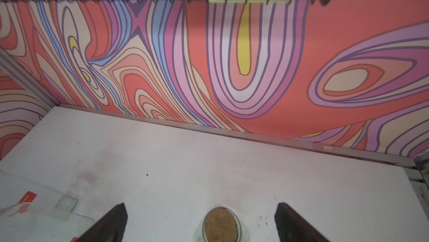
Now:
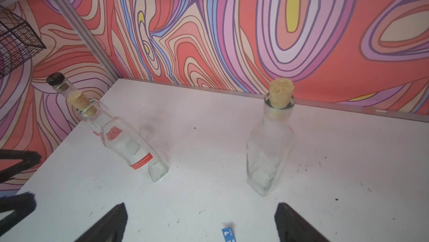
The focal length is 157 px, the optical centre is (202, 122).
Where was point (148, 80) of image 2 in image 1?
[94, 109]
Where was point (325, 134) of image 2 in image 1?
[282, 177]
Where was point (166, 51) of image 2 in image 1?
[111, 81]
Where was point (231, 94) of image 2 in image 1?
[189, 129]
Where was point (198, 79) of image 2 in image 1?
[152, 111]
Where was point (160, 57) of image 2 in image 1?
[105, 86]
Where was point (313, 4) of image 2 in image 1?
[263, 51]
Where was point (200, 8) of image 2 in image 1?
[144, 41]
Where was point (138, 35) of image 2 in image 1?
[73, 61]
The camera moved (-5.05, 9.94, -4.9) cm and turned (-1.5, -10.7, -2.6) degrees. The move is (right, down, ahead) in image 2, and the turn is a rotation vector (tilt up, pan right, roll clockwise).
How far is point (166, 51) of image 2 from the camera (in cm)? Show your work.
Match in image 1: (111, 81)
Lens distortion: small, but non-square pixels can throw off triangulation
Estimated depth ≈ 58.1 cm
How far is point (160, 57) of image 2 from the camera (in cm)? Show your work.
Match in image 1: (105, 86)
Lens distortion: small, but non-square pixels can throw off triangulation
Estimated depth ≈ 61.2 cm
